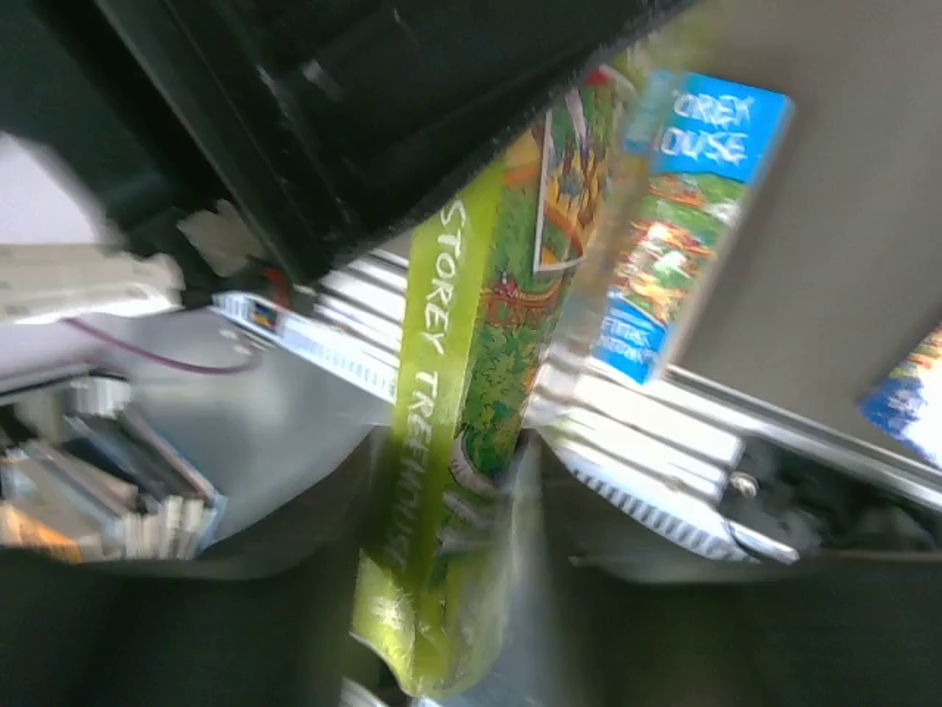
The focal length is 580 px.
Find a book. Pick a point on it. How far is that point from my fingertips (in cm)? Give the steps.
Where the fingertips would meet: at (456, 437), depth ≈ 14.9 cm
Book: at (711, 139), depth ≈ 36.2 cm
Forward = object depth - fingertip depth = 36.2 - 14.9 = 21.3 cm
Right of the fingertips ≈ 15.6 cm
Down from the fingertips ≈ -15.9 cm
Total distance = √(forward² + right² + down²) = √(21.3² + 15.6² + (-15.9)²) = 30.8 cm
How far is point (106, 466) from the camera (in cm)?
77.1
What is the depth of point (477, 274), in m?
0.10
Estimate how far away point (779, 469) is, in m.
0.41
